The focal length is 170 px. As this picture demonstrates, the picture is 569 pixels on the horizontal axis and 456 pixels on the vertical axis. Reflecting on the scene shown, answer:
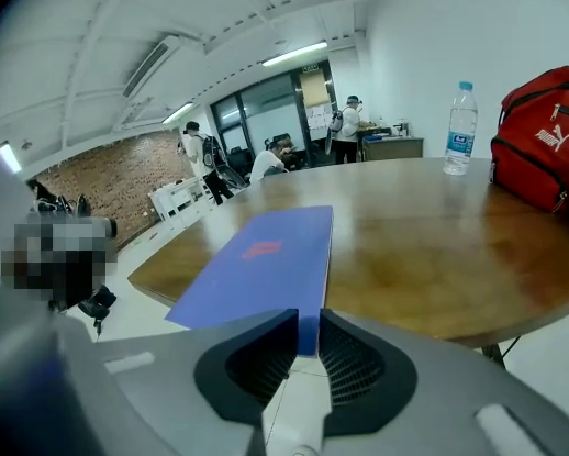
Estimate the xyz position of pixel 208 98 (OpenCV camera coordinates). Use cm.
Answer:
(-217.8, -348.1, 375.9)

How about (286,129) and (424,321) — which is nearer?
(424,321)

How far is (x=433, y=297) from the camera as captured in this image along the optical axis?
0.094 meters

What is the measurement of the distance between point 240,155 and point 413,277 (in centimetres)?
481.1

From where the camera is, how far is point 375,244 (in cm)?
16.6

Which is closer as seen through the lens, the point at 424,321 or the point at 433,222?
the point at 424,321

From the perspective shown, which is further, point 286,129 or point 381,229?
point 286,129

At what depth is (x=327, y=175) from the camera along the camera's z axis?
1.537ft

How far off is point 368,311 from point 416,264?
0.229 ft

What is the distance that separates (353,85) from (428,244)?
12.953 feet

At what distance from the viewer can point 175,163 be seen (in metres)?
4.563

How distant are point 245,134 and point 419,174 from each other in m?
4.713

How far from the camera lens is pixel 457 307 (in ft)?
0.254

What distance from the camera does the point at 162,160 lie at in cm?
419.6

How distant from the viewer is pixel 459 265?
0.337 ft

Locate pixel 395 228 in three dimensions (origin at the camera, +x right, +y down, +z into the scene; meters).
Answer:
(0.137, 0.000, 0.177)

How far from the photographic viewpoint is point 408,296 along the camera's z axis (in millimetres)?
105
